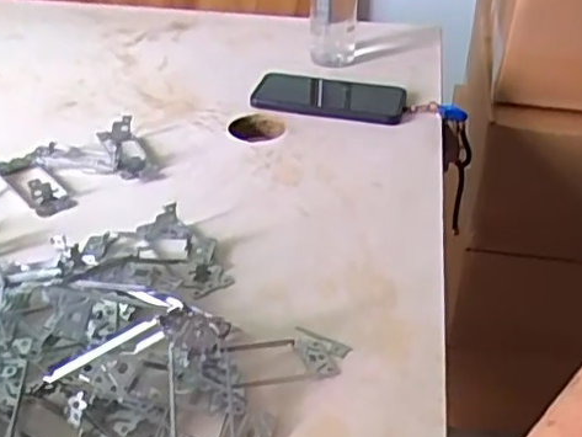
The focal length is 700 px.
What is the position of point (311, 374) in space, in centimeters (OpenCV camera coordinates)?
(1.4, 10.1, 44.8)

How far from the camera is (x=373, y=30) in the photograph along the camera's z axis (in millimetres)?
912

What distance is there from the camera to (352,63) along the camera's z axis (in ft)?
2.838

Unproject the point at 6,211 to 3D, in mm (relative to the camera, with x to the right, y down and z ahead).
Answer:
(-239, -6, 595)

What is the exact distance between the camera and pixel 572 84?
0.914 metres

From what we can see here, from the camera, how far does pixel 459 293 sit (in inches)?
44.07

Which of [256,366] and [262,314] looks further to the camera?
[262,314]

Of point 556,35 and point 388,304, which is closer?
point 388,304

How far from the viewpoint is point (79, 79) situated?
0.813m

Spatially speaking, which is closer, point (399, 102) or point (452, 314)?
point (399, 102)

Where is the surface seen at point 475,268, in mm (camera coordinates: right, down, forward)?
(286, 78, 1072)

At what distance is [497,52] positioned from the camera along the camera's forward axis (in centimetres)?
98.5

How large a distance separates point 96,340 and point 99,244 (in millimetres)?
126

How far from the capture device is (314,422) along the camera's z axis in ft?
1.390

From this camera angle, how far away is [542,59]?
93.6 centimetres

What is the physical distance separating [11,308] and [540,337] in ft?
3.129

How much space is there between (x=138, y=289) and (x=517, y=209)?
656 mm

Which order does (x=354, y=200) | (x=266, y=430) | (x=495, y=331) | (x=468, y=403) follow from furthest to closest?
(x=468, y=403) → (x=495, y=331) → (x=354, y=200) → (x=266, y=430)

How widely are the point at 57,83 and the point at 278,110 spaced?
0.867 ft

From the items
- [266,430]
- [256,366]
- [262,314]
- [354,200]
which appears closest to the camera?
[266,430]

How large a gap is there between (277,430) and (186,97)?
18.51 inches

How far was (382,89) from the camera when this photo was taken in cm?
78.4

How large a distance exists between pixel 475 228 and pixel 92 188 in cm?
59.8
